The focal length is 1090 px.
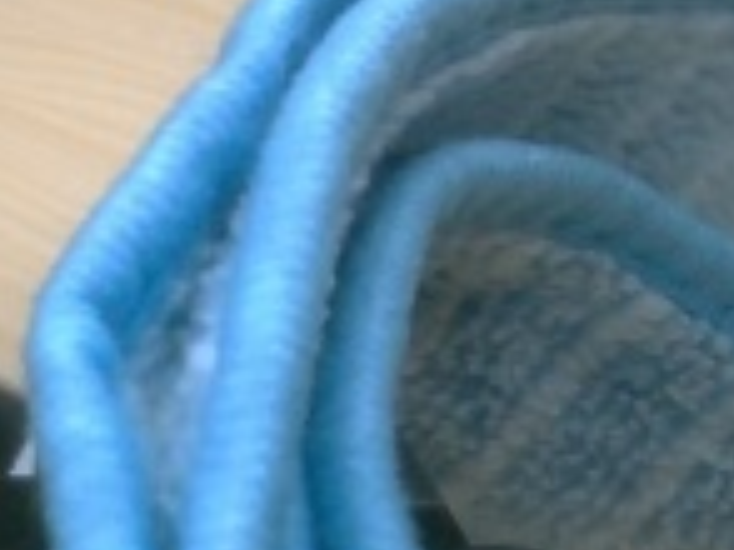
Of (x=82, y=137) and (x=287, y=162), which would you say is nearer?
(x=287, y=162)

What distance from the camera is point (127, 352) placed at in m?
0.078

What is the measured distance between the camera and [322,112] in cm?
8.4

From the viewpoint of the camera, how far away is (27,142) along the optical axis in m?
0.371

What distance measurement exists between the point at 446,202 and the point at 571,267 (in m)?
0.018

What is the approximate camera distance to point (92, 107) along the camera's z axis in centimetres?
38.5

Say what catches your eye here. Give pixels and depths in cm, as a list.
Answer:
- blue cloth [337,497]: 7.9 cm

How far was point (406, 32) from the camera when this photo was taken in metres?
0.090

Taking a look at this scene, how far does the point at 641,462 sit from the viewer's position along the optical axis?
129mm

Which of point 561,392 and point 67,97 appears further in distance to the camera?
point 67,97

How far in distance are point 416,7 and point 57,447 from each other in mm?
45

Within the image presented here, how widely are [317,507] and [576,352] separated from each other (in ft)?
0.160

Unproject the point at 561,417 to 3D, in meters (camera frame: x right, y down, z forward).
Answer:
(0.020, 0.016, 0.127)

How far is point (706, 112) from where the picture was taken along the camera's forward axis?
0.122 m

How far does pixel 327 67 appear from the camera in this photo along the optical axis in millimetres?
86

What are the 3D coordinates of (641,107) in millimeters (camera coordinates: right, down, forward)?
(25, -16, 116)

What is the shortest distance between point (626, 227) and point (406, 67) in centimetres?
2.8

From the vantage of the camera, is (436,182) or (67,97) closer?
(436,182)
